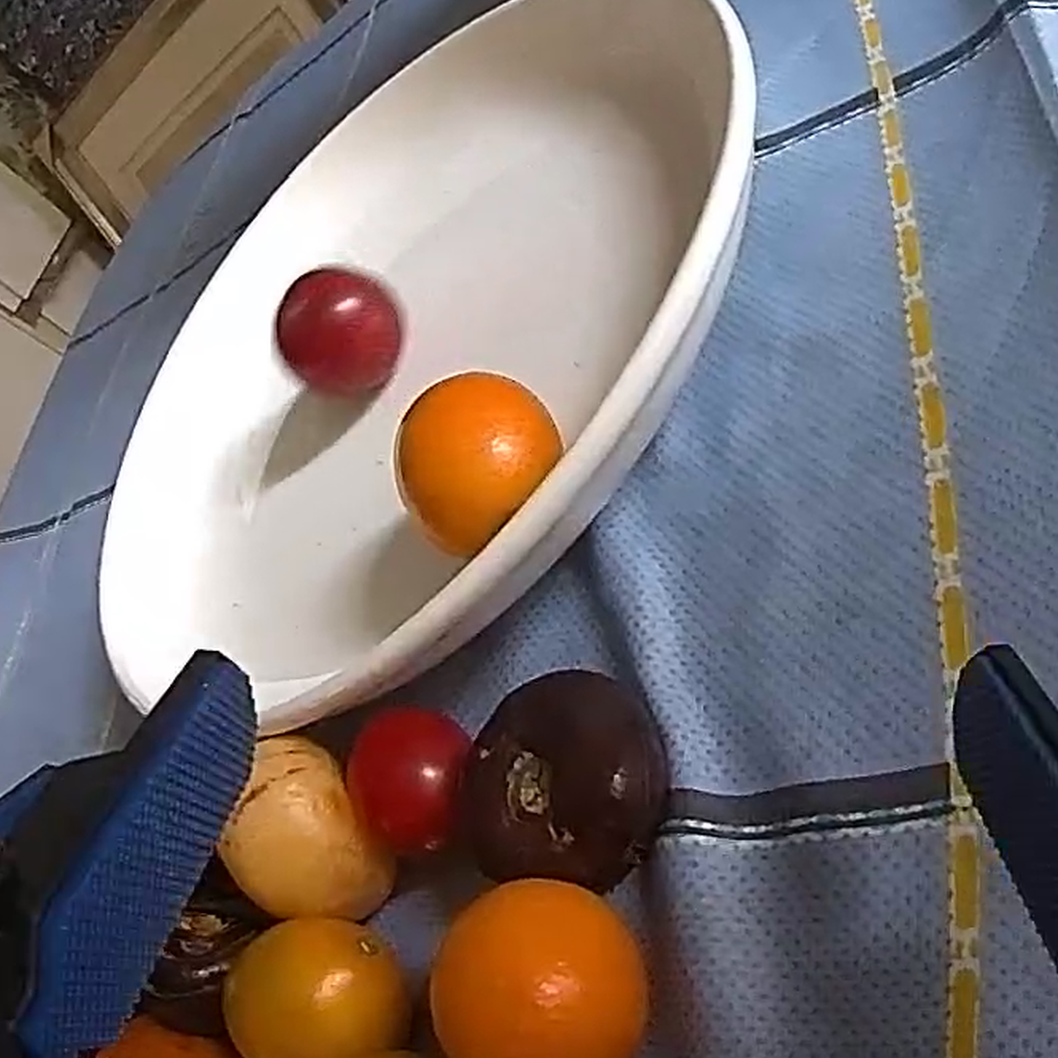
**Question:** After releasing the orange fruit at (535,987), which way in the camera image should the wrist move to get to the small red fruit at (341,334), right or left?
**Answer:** Left.

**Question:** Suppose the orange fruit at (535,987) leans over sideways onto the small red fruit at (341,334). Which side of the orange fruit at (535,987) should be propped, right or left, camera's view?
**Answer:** Left.

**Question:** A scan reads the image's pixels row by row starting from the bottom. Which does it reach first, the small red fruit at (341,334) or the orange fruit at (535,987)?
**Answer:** The orange fruit.

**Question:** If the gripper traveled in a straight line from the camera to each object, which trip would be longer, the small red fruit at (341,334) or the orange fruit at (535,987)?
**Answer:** The small red fruit.

